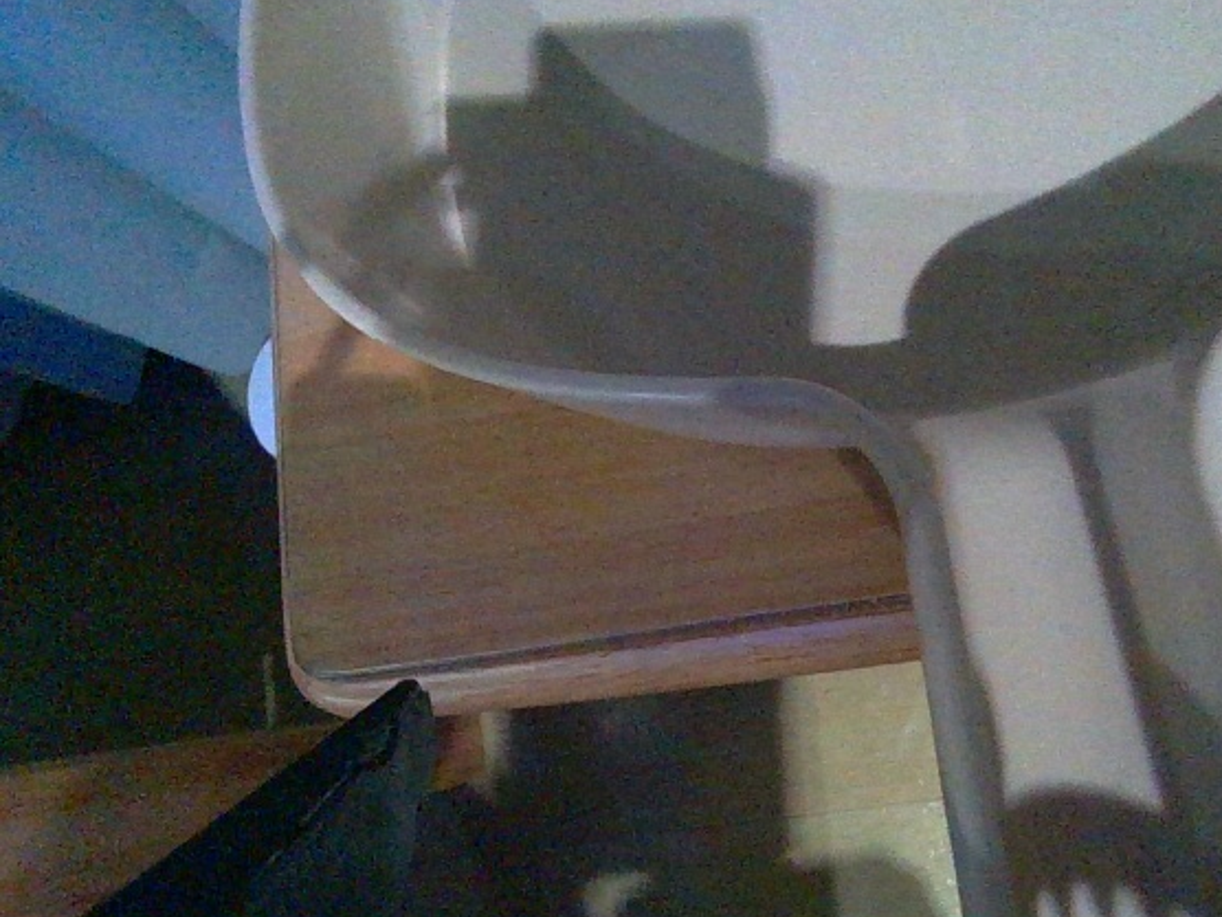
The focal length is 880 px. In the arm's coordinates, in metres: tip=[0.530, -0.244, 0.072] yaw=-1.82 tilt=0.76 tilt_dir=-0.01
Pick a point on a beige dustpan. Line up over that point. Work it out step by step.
Beige dustpan: pixel (880, 192)
Where the gripper would land: (869, 727)
Gap right in the image ~ 0.014 m
Gap up in the image ~ 0.096 m
Image right, in the arm's axes = (cos(yaw), sin(yaw)) = (cos(-1.82), sin(-1.82)) = (-0.247, -0.969)
Image up, in the arm's axes = (-sin(yaw), cos(yaw)) = (0.969, -0.247)
Move = gap right * image right + gap up * image up = 0.014 * (-0.247, -0.969) + 0.096 * (0.969, -0.247) = (0.090, -0.037) m
Goal = tip + move = (0.530, -0.244) + (0.090, -0.037) = (0.620, -0.281) m
Distance to move = sqrt(0.090**2 + (-0.037)**2) = 0.097 m
Already lined up (within 0.02 m)? 0.097 >= 0.02, so no
